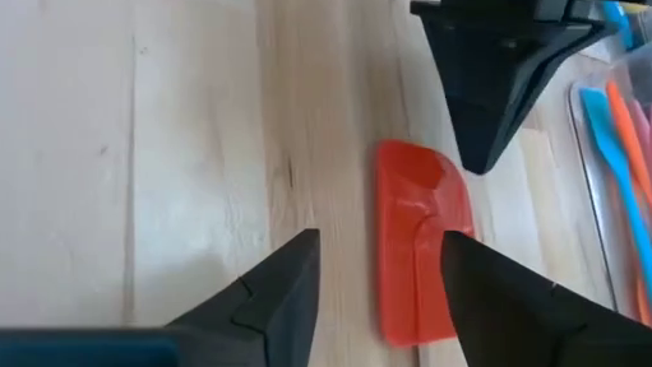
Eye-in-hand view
Less than 9 cm between the lens and the surface at (456, 12)? no
Estimate the camera's range to the surface at (161, 74). about 13.7 cm
What distance is there between the surface at (437, 175) and the surface at (456, 12)? about 7.4 cm
